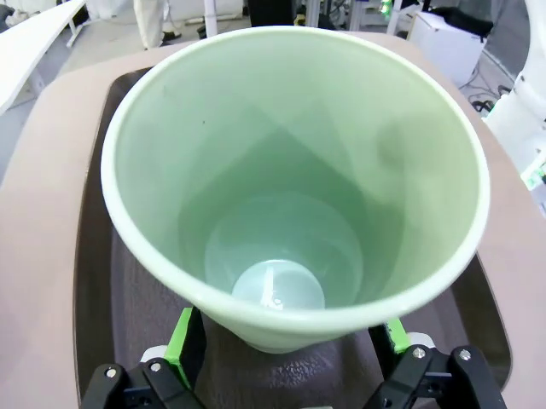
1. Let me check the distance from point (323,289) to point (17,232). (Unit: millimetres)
277 millimetres
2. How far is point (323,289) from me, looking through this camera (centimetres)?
17.1 centimetres
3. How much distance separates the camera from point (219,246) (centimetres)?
14.7 centimetres
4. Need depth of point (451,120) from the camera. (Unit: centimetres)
6.9 centimetres
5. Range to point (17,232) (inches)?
8.8 inches
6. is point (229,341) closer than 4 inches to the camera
No
